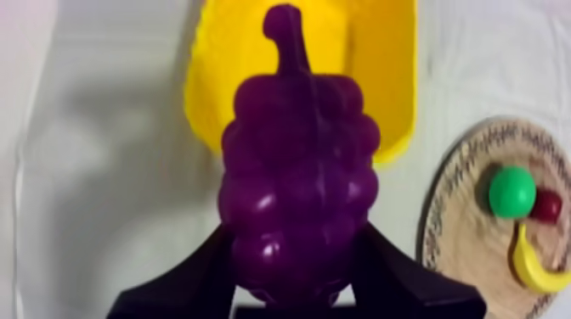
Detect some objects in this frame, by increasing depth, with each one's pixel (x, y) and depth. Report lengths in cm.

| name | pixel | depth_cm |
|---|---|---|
| green ball | [512, 191] | 32.8 |
| yellow plastic container | [372, 42] | 33.9 |
| red toy fruit | [547, 207] | 34.6 |
| yellow toy banana | [527, 265] | 34.8 |
| round decorated plate | [460, 238] | 37.4 |

